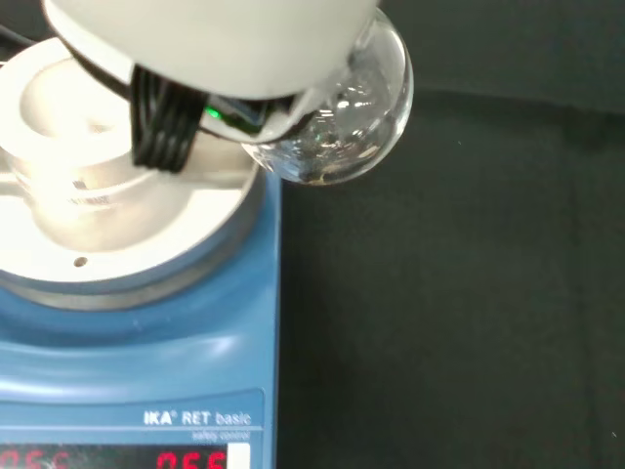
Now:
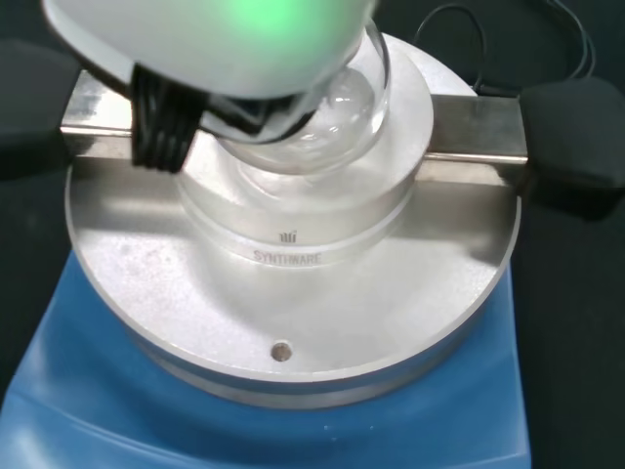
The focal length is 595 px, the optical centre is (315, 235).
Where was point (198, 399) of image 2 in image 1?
[37, 312]
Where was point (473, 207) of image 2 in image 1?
[228, 158]
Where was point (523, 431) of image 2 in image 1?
[275, 308]
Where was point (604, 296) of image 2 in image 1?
[385, 228]
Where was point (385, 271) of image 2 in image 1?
[160, 205]
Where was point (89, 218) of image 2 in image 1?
out of view
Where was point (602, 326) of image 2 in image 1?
[380, 250]
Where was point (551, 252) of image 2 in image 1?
[346, 200]
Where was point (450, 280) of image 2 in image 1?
[208, 207]
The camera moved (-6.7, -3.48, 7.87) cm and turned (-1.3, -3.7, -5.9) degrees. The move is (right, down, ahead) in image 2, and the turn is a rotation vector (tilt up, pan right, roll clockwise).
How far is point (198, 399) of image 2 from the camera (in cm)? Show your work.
Match in image 1: (37, 312)
Lens distortion: small
Without the rotation = (37, 312) rotated by (1.3, 3.7, 5.9) degrees = (77, 270)
Disparity in y = 270 - 399 = -129 px
Pixels from centre = 270 - 235 = 35 px
Depth = (focal length * move down - pixels from centre * move ahead) / disparity = (595 * (-3.48) - 35 * 7.87) / (-129) = (-2070.6 - 275.45) / (-129) = -2346.05 / (-129) = 18.2 cm
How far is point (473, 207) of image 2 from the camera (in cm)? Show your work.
Match in image 1: (228, 158)
Lens distortion: small
Without the rotation = (228, 158) rotated by (1.3, 3.7, 5.9) degrees = (276, 138)
Disparity in x = 276 - 473 = -197 px
Pixels from centre = 276 - 315 = -39 px
Depth = (focal length * move right - pixels from centre * move ahead) / disparity = (595 * (-6.7) - (-39) * 7.87) / (-197) = (-3986.5 - (-306.93)) / (-197) = -3679.57 / (-197) = 18.7 cm
